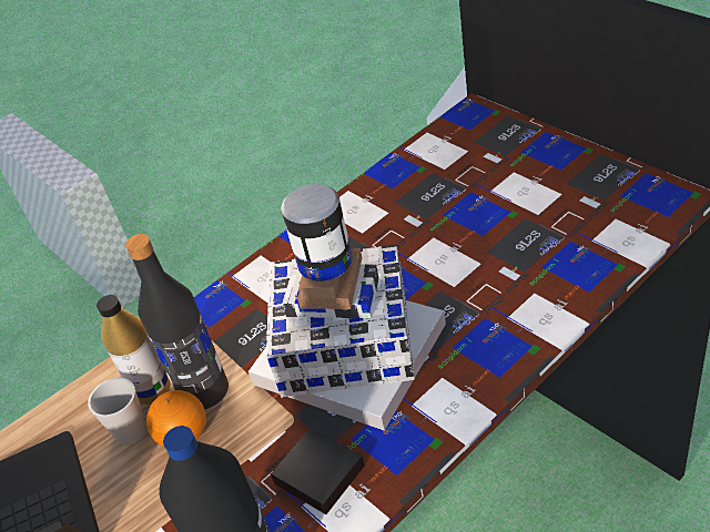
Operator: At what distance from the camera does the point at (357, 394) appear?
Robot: 123.1 cm
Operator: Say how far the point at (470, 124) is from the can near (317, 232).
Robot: 67.8 cm
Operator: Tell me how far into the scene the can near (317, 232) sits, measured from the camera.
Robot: 110.1 cm
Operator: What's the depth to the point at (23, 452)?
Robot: 127.7 cm
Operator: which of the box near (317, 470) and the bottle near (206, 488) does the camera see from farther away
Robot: The box
